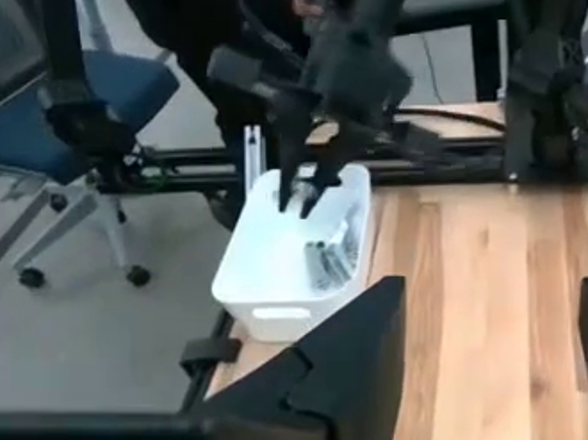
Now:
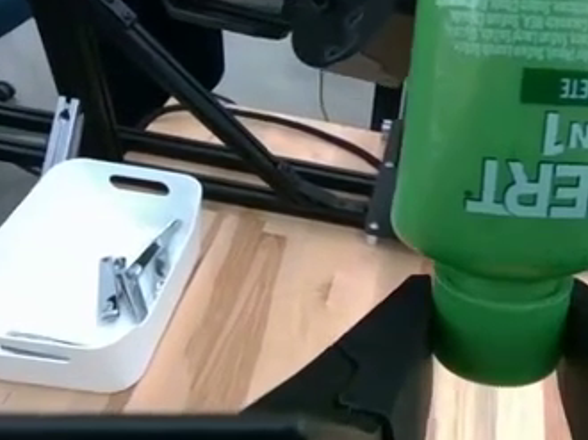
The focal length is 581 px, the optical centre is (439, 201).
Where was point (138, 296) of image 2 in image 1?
[339, 267]
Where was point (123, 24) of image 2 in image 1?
[284, 54]
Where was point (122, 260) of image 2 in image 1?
[321, 243]
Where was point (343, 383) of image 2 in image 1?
on the gripper
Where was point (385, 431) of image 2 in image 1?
on the gripper
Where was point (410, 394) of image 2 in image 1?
on the gripper
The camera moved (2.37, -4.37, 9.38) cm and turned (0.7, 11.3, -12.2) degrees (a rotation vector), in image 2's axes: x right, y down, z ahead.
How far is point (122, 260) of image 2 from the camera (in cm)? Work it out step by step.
In image 1: (321, 243)
Lens distortion: small
Without the rotation = (321, 243) rotated by (-0.7, -11.3, 12.2) degrees = (188, 213)
Shift in x = 188 - 122 = 66 px
Pixels from centre = 188 - 439 = -251 px
Depth = (focal length · move right - pixels from centre · move ahead) / shift = (581 · 2.37 - (-251) · 9.38) / 66 = (1376.97 - (-2354.38)) / 66 = 3731.35 / 66 = 56.5 cm
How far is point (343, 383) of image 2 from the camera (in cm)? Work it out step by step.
In image 1: it moves with the camera, so can't triangulate
Depth by eye ≈ 6.6 cm
